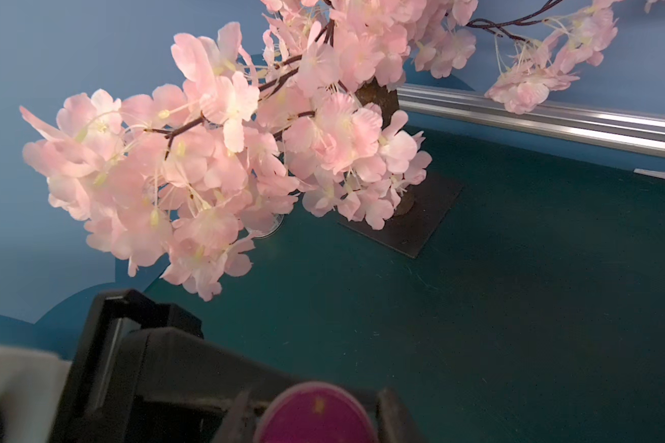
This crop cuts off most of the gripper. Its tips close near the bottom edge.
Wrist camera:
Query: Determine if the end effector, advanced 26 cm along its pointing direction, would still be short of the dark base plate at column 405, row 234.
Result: Yes
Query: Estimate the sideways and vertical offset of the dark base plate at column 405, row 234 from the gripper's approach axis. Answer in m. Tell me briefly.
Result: You'd move 0.136 m right and 0.149 m down.
